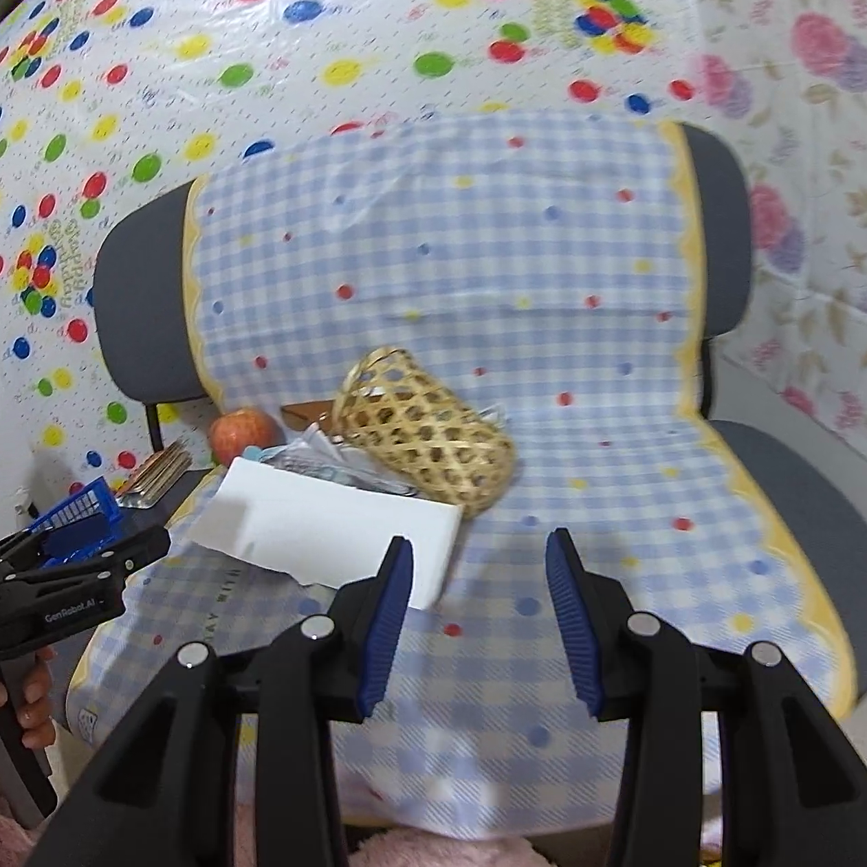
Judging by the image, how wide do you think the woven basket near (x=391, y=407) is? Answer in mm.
71 mm
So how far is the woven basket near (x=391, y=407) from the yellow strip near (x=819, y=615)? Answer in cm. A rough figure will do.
34 cm
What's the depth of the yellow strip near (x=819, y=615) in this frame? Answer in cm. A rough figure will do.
20 cm
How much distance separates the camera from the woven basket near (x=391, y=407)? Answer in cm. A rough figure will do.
31 cm
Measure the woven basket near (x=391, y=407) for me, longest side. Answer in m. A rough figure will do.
0.15 m
